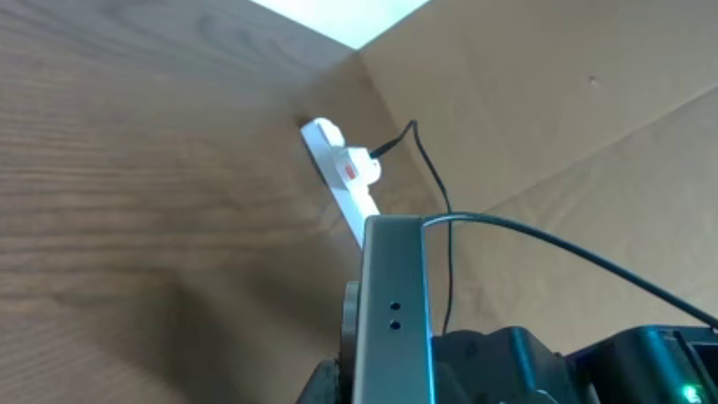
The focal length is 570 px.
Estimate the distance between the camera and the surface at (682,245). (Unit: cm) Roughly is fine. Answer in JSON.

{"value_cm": 93}

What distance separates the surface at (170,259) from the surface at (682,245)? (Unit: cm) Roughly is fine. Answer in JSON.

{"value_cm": 86}

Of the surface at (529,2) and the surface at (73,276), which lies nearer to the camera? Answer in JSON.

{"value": "surface at (73,276)"}

